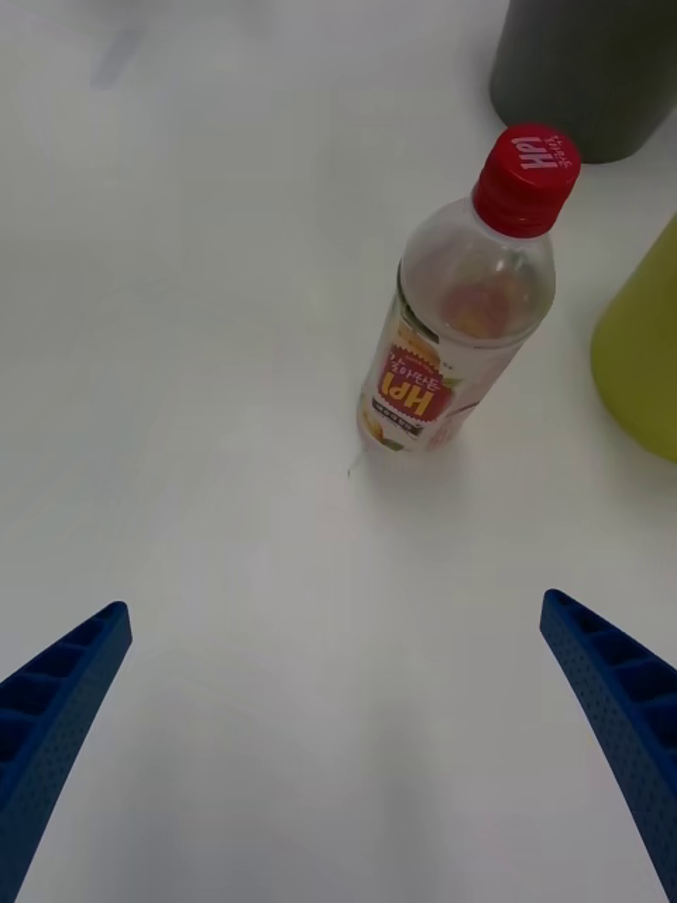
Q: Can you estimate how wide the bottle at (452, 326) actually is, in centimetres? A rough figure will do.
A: 6 cm.
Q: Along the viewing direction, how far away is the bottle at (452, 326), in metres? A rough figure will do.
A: 0.23 m.
